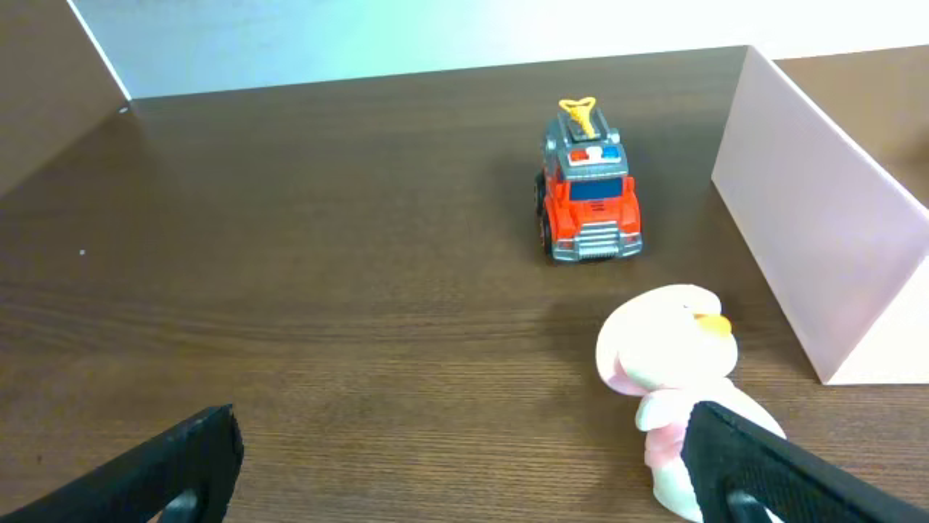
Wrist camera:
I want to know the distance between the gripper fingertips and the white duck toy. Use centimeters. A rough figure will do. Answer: Roughly 15 cm
